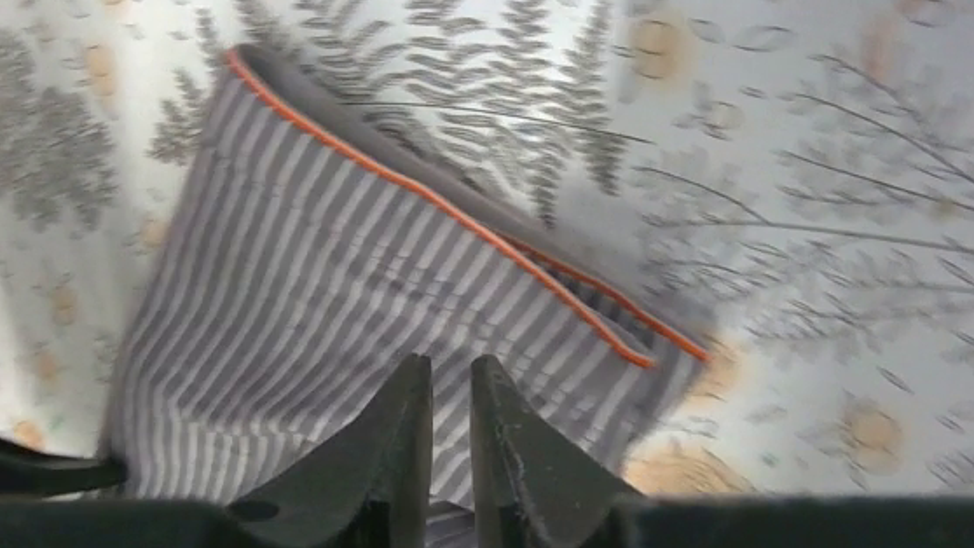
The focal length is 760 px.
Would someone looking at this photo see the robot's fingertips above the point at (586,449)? Yes.
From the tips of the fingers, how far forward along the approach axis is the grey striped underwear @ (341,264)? The grey striped underwear @ (341,264) is 6.4 centimetres ahead.
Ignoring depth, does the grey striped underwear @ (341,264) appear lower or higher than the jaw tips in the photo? The grey striped underwear @ (341,264) is higher in the photo.
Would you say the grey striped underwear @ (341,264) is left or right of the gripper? My answer: left.
